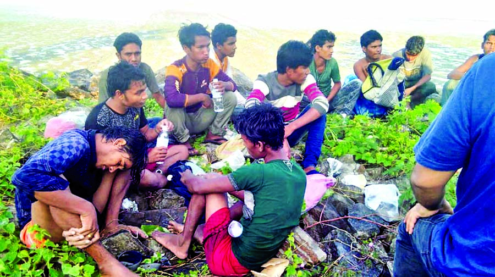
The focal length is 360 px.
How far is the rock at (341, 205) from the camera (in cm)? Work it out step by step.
Edges: (328, 198), (348, 214)
Physical span: about 25.7 cm
Span in the image = sqrt((348 - 328)^2 + (214 - 198)^2) = 26 px
Distance from the camera = focal length * physical span / span in the image = 360 * 25.7 / 26 = 355.8 cm
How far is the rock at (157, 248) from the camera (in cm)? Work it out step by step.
Edges: (144, 240), (171, 259)
Physical span: about 27.8 cm
Span in the image = sqrt((171 - 144)^2 + (259 - 240)^2) = 33 px
Distance from the camera = focal length * physical span / span in the image = 360 * 27.8 / 33 = 303.3 cm
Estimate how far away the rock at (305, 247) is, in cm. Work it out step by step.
Edges: (290, 233), (326, 255)
Physical span: about 32.1 cm
Span in the image = sqrt((326 - 290)^2 + (255 - 233)^2) = 42 px
Distance from the camera = focal length * physical span / span in the image = 360 * 32.1 / 42 = 275.1 cm
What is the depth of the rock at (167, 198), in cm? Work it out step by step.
Edges: (148, 202), (184, 199)
Physical span: about 37.7 cm
Span in the image = sqrt((184 - 148)^2 + (202 - 199)^2) = 36 px
Distance from the camera = focal length * physical span / span in the image = 360 * 37.7 / 36 = 377.0 cm
